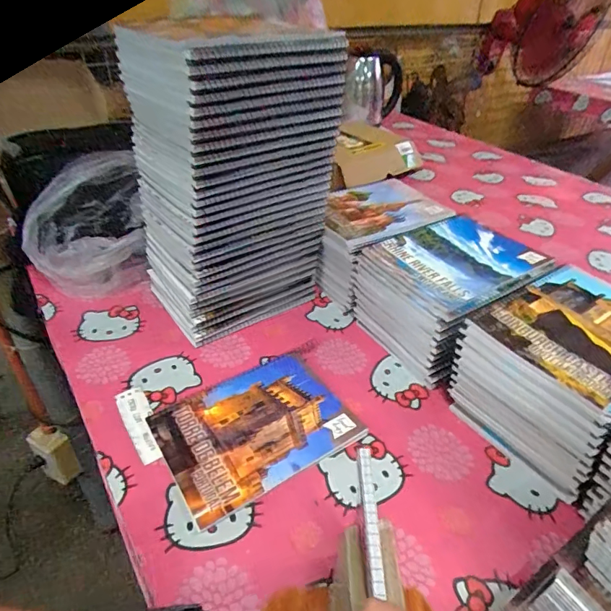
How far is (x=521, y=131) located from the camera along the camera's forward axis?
2.14 meters

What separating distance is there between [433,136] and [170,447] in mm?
1266

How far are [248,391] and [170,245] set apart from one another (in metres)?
0.21

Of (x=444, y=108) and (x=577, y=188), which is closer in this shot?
(x=577, y=188)

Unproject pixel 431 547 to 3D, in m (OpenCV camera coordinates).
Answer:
(0.113, 0.218, 0.403)

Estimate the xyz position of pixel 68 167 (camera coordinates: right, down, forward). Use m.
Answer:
(-0.363, -0.212, 0.686)

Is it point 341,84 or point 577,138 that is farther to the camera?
point 577,138

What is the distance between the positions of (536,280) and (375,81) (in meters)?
1.01

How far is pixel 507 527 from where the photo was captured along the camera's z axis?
1.375ft

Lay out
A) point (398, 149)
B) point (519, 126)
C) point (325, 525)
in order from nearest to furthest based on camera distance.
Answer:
point (325, 525), point (398, 149), point (519, 126)

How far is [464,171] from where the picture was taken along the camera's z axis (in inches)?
44.10

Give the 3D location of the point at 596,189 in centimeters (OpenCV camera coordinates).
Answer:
(68.2, -27.2, 105.2)

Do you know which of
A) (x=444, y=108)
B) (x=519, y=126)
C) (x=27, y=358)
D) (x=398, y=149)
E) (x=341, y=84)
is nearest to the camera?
(x=341, y=84)

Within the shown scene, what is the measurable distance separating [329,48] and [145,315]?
418 millimetres

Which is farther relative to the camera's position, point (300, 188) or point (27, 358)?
point (27, 358)

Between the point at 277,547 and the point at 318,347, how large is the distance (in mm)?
260

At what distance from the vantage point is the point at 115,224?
77.8cm

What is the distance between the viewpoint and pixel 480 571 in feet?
1.27

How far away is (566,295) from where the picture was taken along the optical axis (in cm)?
51.0

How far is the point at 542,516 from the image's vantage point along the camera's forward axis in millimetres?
428

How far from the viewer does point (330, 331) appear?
0.63 meters

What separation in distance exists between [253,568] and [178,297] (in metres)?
0.34

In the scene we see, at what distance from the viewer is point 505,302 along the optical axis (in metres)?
0.49
